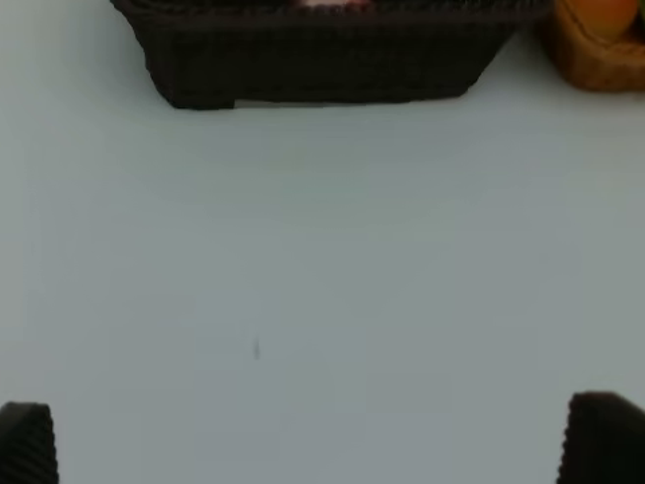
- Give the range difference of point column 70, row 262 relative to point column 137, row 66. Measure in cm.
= -12.4
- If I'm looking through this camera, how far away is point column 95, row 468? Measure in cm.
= 41.3
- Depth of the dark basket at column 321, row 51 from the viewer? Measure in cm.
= 52.9
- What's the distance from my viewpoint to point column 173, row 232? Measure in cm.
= 51.8
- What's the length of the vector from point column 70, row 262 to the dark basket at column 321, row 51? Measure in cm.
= 20.8
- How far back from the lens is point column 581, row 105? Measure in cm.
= 67.1
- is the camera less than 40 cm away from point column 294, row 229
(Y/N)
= N.
